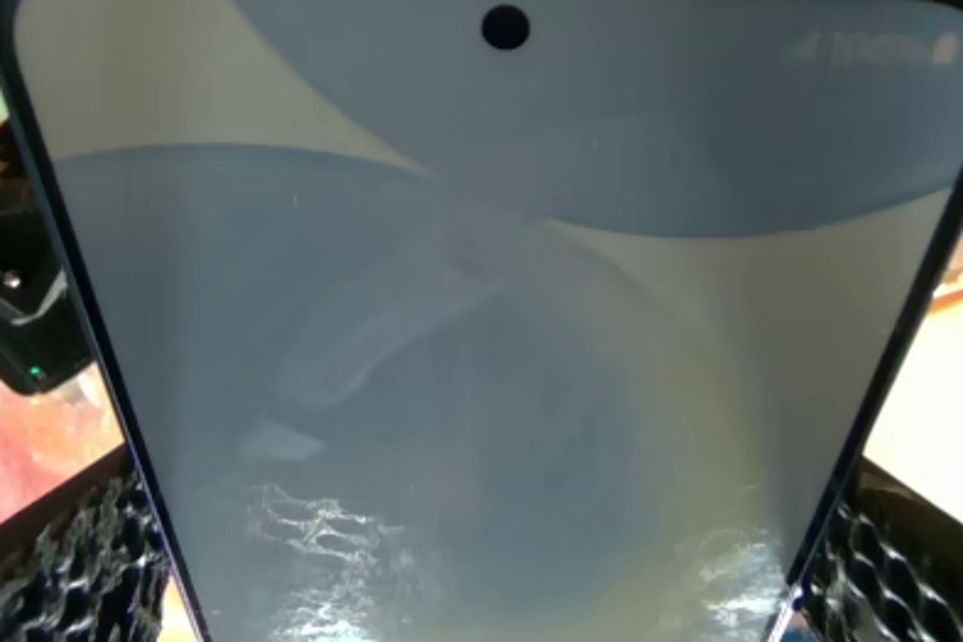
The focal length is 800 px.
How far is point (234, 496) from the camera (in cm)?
8.6
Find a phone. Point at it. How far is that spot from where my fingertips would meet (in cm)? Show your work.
Where the fingertips would meet: pixel (496, 484), depth ≈ 9.5 cm
Phone: pixel (510, 187), depth ≈ 6.6 cm
Ahead = object depth - fingertip depth = 6.6 - 9.5 = -2.9 cm
Right of the fingertips ≈ 0.1 cm
Down from the fingertips ≈ -3.5 cm
Distance = √(ahead² + right² + down²) = √((-2.9)² + 0.1² + (-3.5)²) = 4.5 cm
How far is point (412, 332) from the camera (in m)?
0.074
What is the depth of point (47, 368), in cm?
42.5
